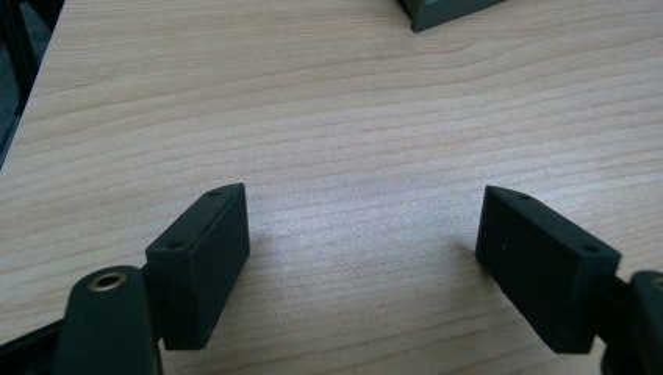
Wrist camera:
Which is further into the scene, the spot at pixel x=205, y=211 or the spot at pixel x=560, y=78?
Answer:
the spot at pixel x=560, y=78
How much further away from here is the spot at pixel x=646, y=214 than the spot at pixel x=189, y=247? Report lengths in cm.
Answer:
approximately 5.4 cm
Is the spot at pixel x=233, y=194 more than 15 cm from where the picture was taken?
Answer:
nope
I'd like the distance from the camera to the spot at pixel x=437, y=332. Report lengths in cm.
Answer:
approximately 9.9 cm
how far is the spot at pixel x=437, y=332 from the spot at pixel x=189, y=247 in real life
Report lengths in cm.
Answer:
approximately 7.5 cm
From this vantage point, how far off is the spot at pixel x=271, y=107? Report lengths in cm.
Answer:
approximately 13.8 cm
